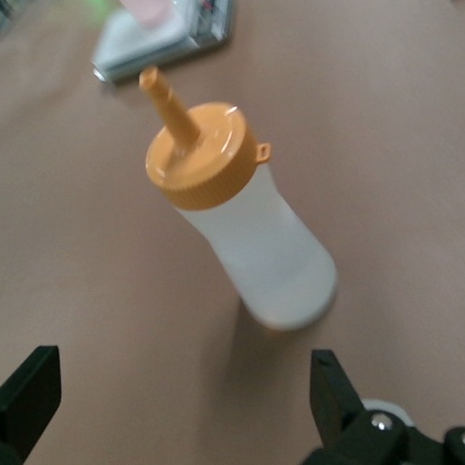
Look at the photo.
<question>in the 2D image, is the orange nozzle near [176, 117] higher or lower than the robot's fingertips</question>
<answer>The orange nozzle near [176, 117] is higher in the 2D image.</answer>
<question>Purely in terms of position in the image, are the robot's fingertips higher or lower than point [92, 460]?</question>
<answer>In the image, the robot's fingertips appear higher than point [92, 460].</answer>
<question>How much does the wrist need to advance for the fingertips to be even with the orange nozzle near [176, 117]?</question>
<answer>2.2 centimeters more.</answer>
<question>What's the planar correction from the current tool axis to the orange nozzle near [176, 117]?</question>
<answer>It's 0.6 centimeters to the left and 9.2 centimeters up.</answer>
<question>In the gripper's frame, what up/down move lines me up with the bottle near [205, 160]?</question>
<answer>The gripper's vertical error to the bottle near [205, 160], expressed in its own frame, is 7.5 centimeters up.</answer>
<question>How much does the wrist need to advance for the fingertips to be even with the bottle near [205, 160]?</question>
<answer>2.7 centimeters more.</answer>
